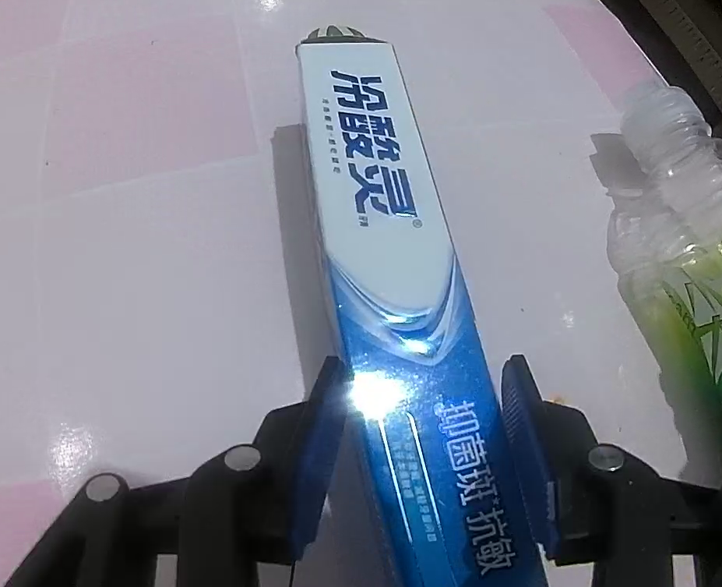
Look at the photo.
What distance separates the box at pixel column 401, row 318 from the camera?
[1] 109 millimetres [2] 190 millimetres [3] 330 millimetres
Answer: 1
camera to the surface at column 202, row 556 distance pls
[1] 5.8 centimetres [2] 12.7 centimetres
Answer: 1
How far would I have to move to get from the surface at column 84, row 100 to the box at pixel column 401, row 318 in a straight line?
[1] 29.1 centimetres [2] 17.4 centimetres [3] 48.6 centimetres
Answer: 2
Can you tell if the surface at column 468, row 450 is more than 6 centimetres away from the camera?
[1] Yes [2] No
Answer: 1
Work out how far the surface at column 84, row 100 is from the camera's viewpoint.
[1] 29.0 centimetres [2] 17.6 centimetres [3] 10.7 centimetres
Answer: 2
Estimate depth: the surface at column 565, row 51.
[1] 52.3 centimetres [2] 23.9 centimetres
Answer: 2
